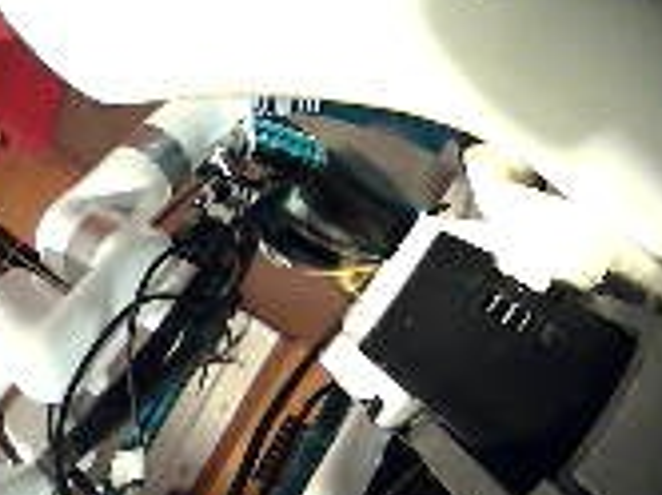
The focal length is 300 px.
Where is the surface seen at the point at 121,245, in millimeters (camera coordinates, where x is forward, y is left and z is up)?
(227, 179, 10)

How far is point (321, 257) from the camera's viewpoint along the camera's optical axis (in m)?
0.777

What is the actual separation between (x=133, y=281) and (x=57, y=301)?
69mm

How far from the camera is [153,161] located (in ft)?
1.034

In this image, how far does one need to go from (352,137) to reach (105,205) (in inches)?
10.66

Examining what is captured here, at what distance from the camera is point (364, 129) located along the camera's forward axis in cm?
30.9

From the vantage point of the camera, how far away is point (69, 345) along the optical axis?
169mm

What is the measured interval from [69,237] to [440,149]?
0.363 meters

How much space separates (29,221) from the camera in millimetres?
1748

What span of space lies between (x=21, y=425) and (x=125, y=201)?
0.312 metres

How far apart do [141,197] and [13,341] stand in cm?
20.8

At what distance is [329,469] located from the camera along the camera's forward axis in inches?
9.39

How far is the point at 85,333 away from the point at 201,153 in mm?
272

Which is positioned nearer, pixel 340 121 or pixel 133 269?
pixel 133 269

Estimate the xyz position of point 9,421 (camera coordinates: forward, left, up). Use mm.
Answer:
(194, 391, -195)

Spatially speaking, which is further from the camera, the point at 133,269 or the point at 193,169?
the point at 193,169

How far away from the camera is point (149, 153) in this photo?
314mm

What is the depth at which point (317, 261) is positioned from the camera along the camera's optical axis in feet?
2.532

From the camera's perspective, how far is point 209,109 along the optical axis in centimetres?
36.9

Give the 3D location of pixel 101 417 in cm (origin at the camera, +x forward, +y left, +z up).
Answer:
(17.5, 18.6, -13.4)
